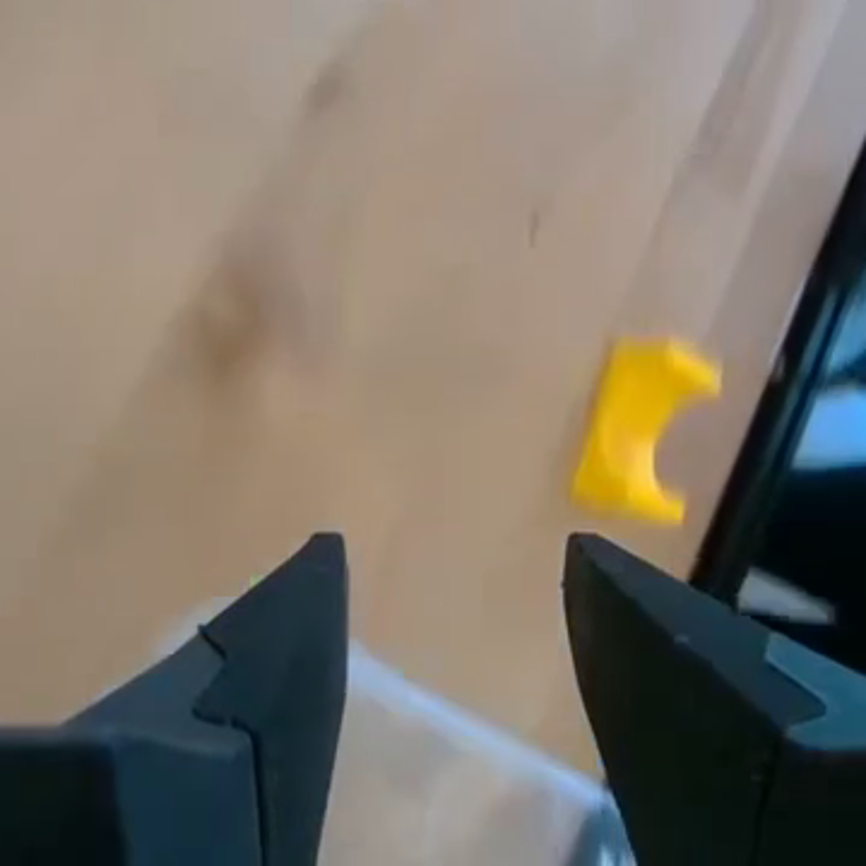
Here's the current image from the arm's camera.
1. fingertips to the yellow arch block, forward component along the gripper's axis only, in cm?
18.4 centimetres more.
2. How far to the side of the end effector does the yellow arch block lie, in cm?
9.3 centimetres to the right, more or less.
